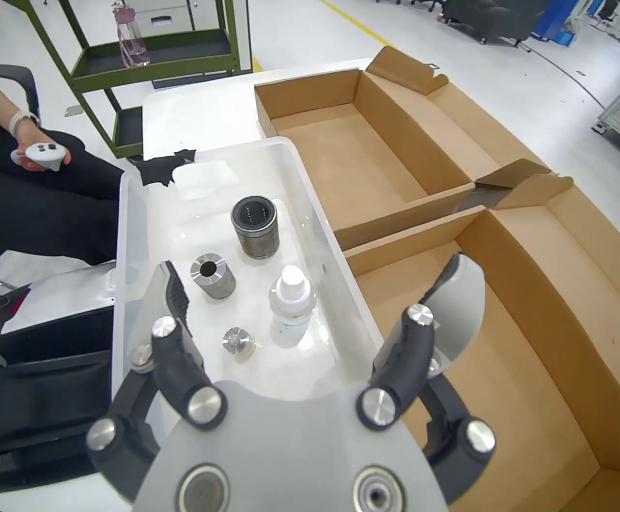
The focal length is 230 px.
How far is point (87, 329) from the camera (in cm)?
50.9
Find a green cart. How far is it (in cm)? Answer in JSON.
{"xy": [144, 49], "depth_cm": 88.7}
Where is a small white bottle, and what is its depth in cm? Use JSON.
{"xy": [290, 305], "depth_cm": 17.0}
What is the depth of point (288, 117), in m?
0.45
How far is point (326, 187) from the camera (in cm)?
36.5
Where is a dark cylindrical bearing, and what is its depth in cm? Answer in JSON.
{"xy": [255, 227], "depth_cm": 25.1}
